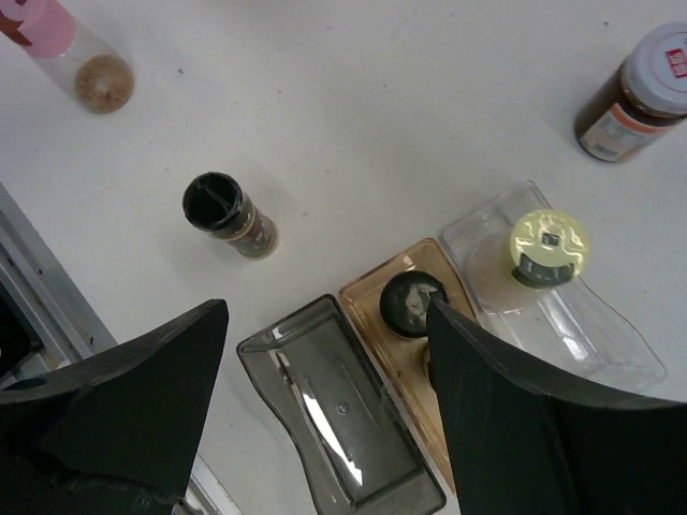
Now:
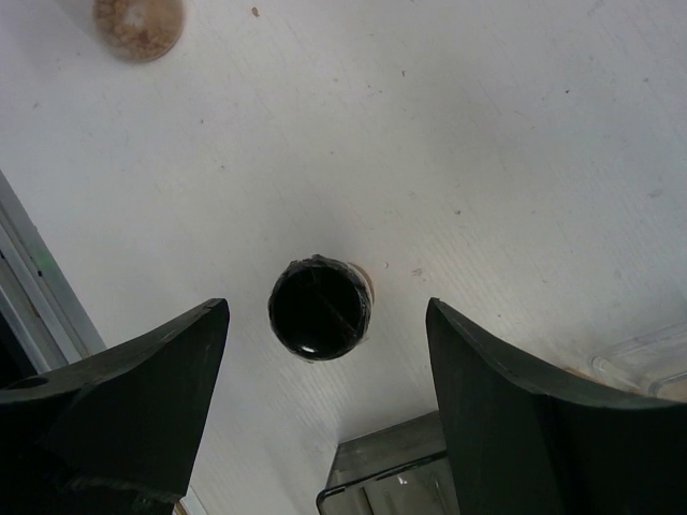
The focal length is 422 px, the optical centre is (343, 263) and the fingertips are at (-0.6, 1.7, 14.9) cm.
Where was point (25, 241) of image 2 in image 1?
[29, 248]
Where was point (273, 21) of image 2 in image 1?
[193, 75]
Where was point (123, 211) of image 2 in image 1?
[100, 211]
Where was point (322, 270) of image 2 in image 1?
[210, 177]
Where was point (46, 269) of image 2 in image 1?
[48, 270]
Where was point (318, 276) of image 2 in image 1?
[209, 181]
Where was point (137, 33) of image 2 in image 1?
[104, 95]
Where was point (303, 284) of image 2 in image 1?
[200, 186]
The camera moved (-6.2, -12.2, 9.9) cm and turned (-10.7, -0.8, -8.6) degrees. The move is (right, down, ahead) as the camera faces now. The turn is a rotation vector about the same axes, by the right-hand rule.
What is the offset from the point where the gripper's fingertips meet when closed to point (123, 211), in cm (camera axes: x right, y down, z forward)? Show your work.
In image 1: (100, 211)
Lens distortion: small
Corrected for the turn = (100, 211) rotated by (10.7, 0.8, 8.6) degrees = (113, 91)
Disparity in y = 91 − 211 = -120 px
Pixels from centre = 91 − 263 = -172 px
Depth = (focal length × move down − pixels from centre × move ahead) ÷ disparity = (422 × (-12.2) − (-172) × 9.9) ÷ (-120) = (-5148.4 − (-1702.8)) ÷ (-120) = -3445.6 ÷ (-120) = 28.7 cm
Right of the camera ≈ -15.1 cm
Down from the camera ≈ -3.6 cm
From the fingertips = (right, down, depth) − fingertips = (-15.1, -3.6, 28.7) − (-0.6, 1.7, 14.9) = (-14.5, -5.3, 13.8) cm
Between the fingers? no
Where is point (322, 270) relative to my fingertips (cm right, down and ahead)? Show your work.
In image 1: (210, 177)
Lens distortion: small
Corrected for the turn = (210, 177) rotated by (10.7, 0.8, 8.6) degrees = (230, 71)
Disparity in y = 71 − 270 = -199 px
Pixels from centre = 71 − 263 = -192 px
Depth = (focal length × move down − pixels from centre × move ahead) ÷ disparity = (422 × (-12.2) − (-192) × 9.9) ÷ (-199) = (-5148.4 − (-1900.8)) ÷ (-199) = -3247.6 ÷ (-199) = 16.3 cm
Right of the camera = (x − centre x) × depth ÷ focal length = (322 − 343) × 16.3 ÷ 422 = -0.8 cm
Down from the camera = (y − centre y) × depth ÷ focal length = (270 − 263) × 16.3 ÷ 422 = 0.3 cm
From the fingertips = (right, down, depth) − fingertips = (-0.8, 0.3, 16.3) − (-0.6, 1.7, 14.9) = (-0.2, -1.4, 1.4) cm
Between the fingers? no
